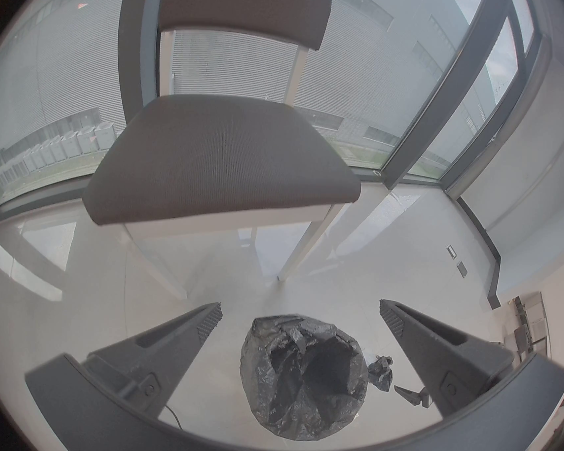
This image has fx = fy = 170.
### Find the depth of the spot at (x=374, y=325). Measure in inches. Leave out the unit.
22.0

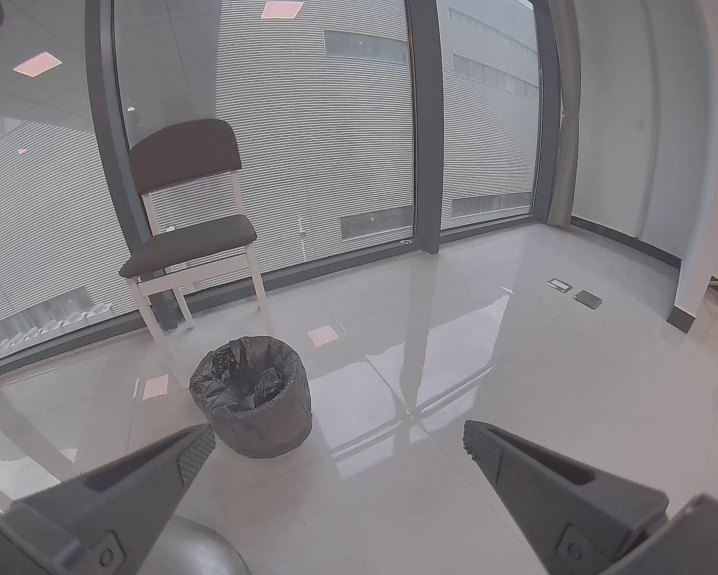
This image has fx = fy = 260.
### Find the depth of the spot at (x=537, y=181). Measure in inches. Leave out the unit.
83.8

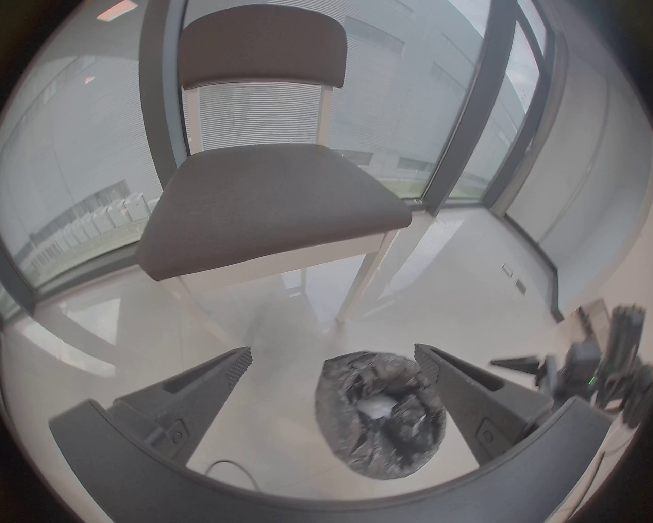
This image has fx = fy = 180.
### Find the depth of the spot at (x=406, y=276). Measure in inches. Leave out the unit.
30.2

